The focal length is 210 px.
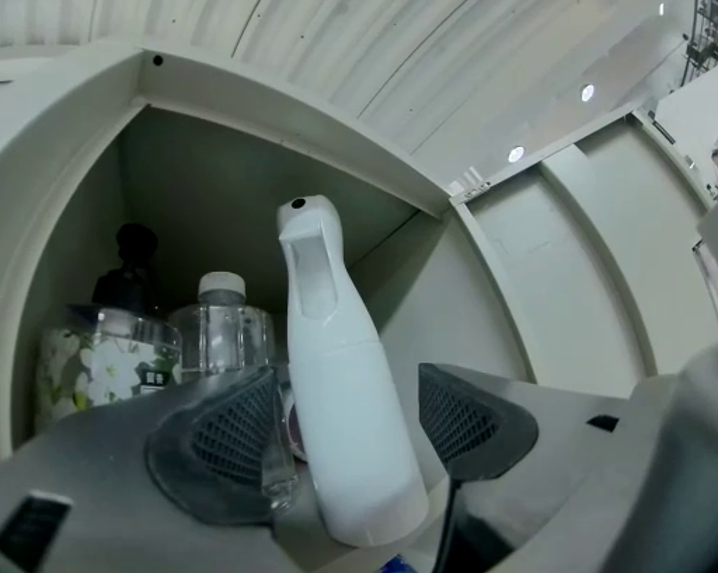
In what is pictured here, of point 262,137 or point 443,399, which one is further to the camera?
point 262,137

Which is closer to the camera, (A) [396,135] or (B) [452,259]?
(B) [452,259]

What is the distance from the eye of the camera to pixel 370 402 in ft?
0.269

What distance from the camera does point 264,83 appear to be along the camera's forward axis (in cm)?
7.1

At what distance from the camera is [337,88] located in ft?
2.726

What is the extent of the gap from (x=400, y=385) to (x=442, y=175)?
1.354m

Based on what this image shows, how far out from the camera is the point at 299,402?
0.087 metres

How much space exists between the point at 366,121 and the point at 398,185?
4.107 ft

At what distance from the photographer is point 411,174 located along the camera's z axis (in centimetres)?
15.3

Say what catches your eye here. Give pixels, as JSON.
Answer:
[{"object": "clear bottle", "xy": [223, 331]}, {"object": "white spray bottle", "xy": [340, 390]}, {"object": "flowered jar", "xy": [105, 364]}, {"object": "dark bottle", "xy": [131, 264]}]

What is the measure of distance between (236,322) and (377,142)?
0.156 m

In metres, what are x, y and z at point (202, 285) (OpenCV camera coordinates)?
(-0.126, 0.001, 0.147)

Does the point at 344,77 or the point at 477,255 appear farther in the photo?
the point at 344,77

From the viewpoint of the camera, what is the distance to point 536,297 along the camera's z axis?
15.0 centimetres

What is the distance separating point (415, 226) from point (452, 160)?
1.267 m

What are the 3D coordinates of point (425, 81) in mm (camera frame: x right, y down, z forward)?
(395, -1143, 864)

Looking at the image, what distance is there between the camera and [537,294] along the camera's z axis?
150 mm

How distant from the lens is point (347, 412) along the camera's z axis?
0.260ft
